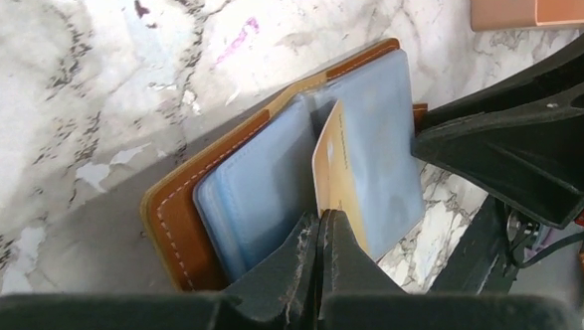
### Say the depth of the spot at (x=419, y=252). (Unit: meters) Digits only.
0.259

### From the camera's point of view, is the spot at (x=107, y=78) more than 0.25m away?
no

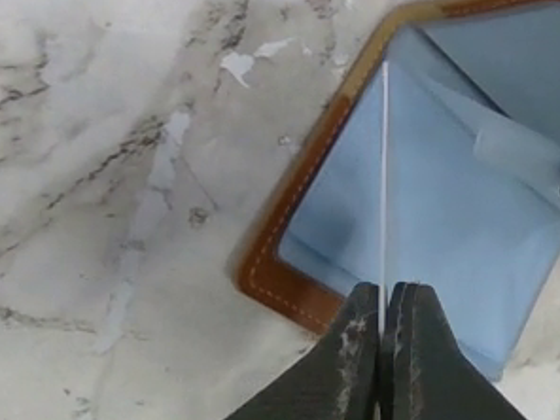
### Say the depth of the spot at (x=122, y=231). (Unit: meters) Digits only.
0.200

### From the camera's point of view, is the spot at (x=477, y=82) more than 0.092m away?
yes

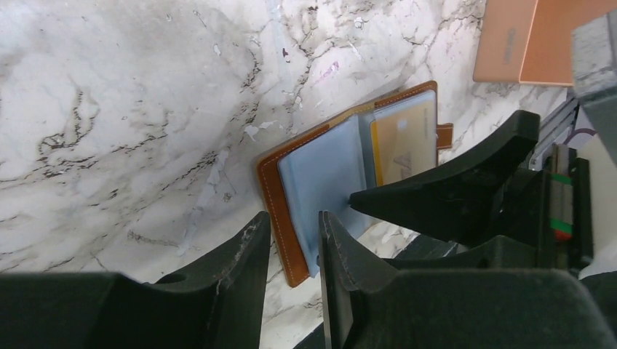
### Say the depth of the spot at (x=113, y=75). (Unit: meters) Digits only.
0.125

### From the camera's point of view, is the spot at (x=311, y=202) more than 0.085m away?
yes

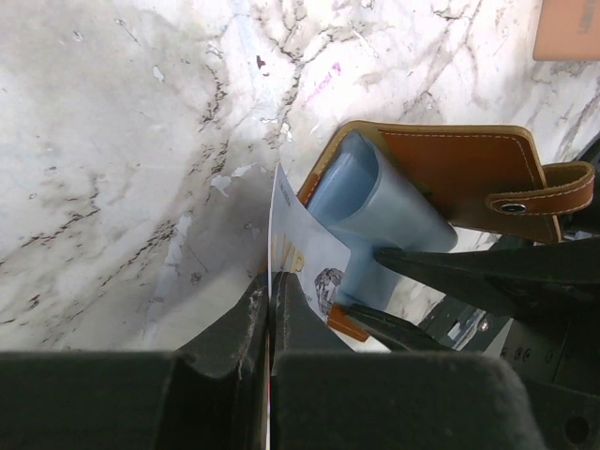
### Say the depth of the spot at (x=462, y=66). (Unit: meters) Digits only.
0.234

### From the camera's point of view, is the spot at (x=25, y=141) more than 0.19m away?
no

